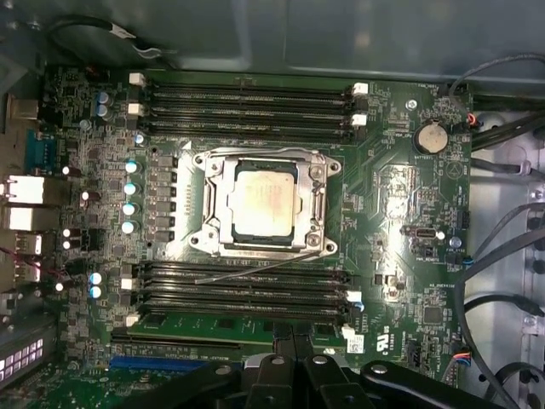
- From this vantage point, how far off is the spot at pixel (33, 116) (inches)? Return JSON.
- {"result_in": 8.3}
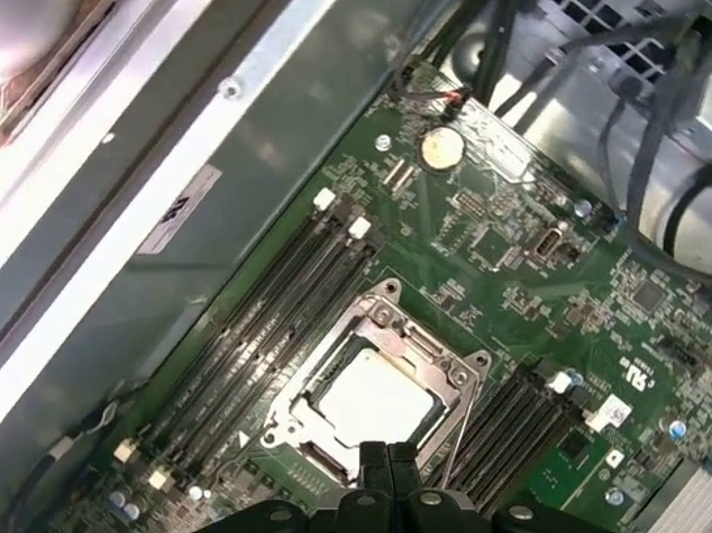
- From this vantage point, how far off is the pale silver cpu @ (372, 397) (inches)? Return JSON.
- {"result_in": 9.5}
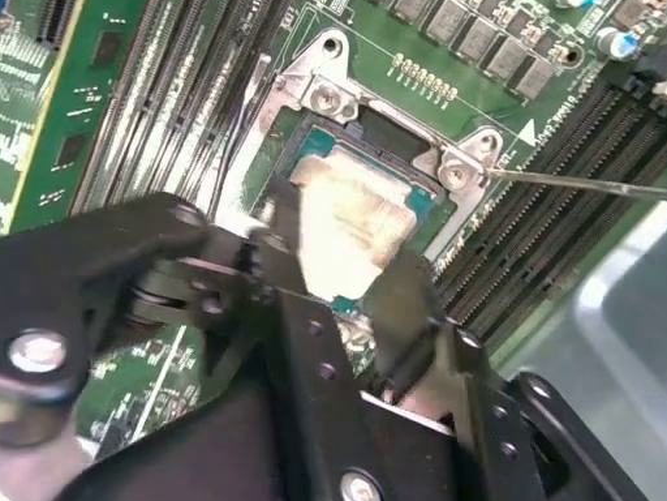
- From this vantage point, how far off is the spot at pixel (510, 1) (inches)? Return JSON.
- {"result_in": 5.7}
